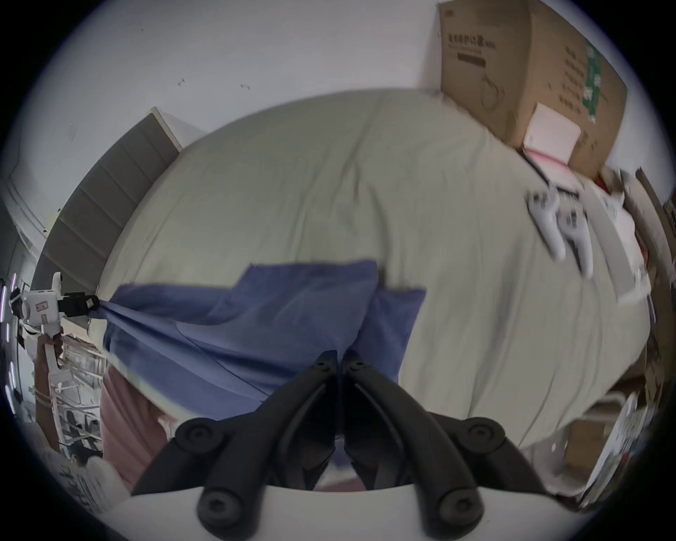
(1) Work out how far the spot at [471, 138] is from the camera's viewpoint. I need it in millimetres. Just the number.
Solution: 345
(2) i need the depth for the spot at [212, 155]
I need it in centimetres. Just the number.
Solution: 55.3
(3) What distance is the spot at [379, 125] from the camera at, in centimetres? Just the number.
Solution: 41.0
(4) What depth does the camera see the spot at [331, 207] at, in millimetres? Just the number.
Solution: 287
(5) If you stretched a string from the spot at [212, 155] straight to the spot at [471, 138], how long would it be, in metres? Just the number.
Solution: 0.813
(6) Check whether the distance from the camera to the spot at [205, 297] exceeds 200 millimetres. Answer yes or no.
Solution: Yes
